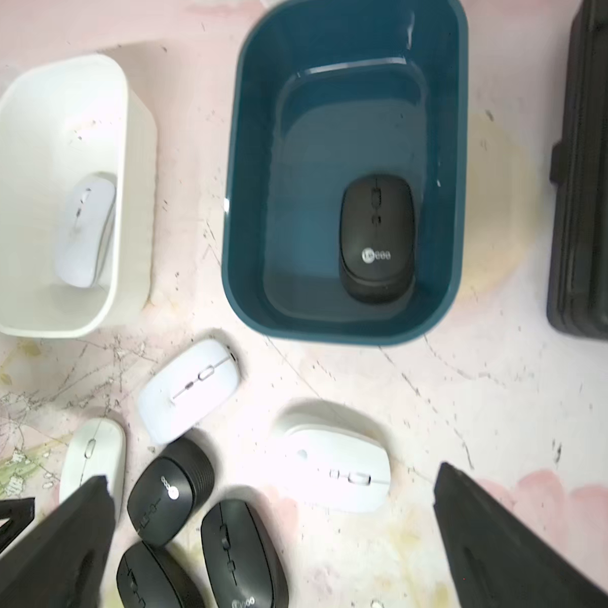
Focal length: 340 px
**Question:** If the slim white mouse at (85, 222) and the black mouse at (379, 203) swapped places, which one would move rightward in the picture, the black mouse at (379, 203) or the slim white mouse at (85, 222)?
A) the black mouse
B) the slim white mouse
**Answer:** B

**Question:** Suppose the frame were flipped horizontally; would the black oval plastic mice at (156, 583) then be leftward of the black mouse at (379, 203)?
A) yes
B) no
**Answer:** B

**Question:** If this picture were rotated 90 degrees clockwise, which of the black oval plastic mice at (156, 583) or the black mouse at (379, 203) would be further left?
A) the black mouse
B) the black oval plastic mice
**Answer:** B

